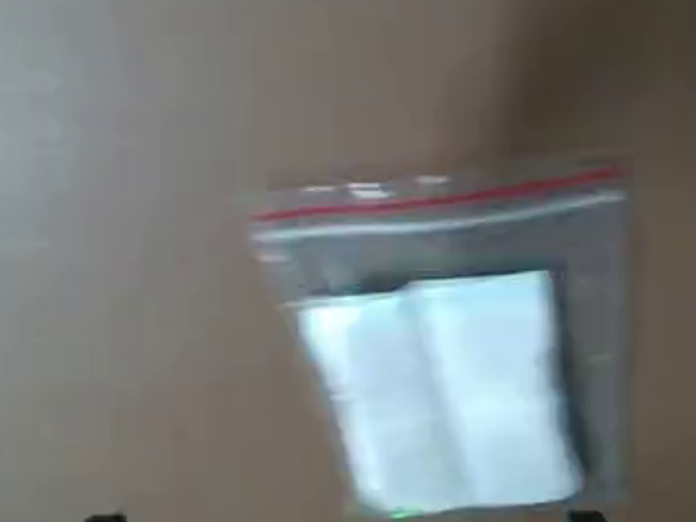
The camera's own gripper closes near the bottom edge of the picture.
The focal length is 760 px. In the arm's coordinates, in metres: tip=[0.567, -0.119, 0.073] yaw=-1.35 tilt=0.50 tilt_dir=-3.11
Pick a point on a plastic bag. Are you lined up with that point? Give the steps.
Plastic bag: pixel (455, 302)
Going straight down, the gripper lands at: (386, 319)
Error right in the image ≈ 0.018 m
Error up in the image ≈ 0.007 m
Image right, in the arm's axes = (cos(yaw), sin(yaw)) = (cos(-1.35), sin(-1.35)) = (0.219, -0.976)
Image up, in the arm's axes = (-sin(yaw), cos(yaw)) = (0.976, 0.219)
Move = error right × image right + error up × image up = 0.018 × (0.219, -0.976) + 0.007 × (0.976, 0.219) = (0.011, -0.016) m
New position = tip + move = (0.567, -0.119) + (0.011, -0.016) = (0.578, -0.135) m
Distance to move = √(0.011² + (-0.016)²) = 0.019 m
Lined up (within 0.02 m)? 0.019 < 0.02, so yes
